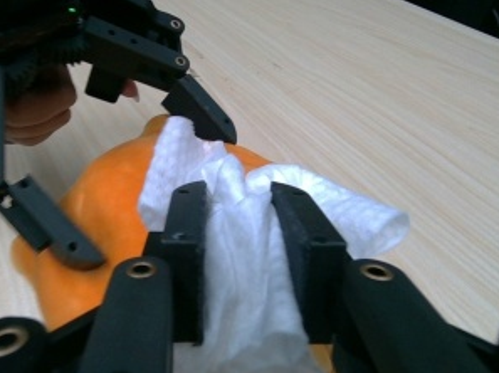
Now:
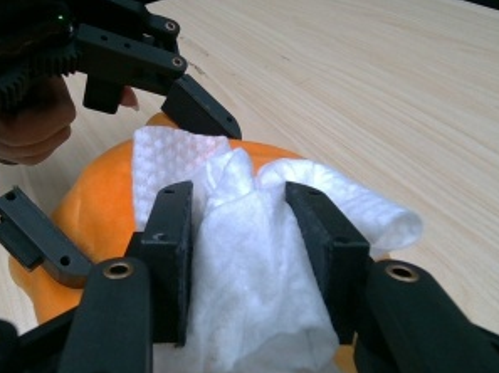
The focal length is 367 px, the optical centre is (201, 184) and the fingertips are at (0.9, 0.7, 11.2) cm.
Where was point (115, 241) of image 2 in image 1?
[119, 234]
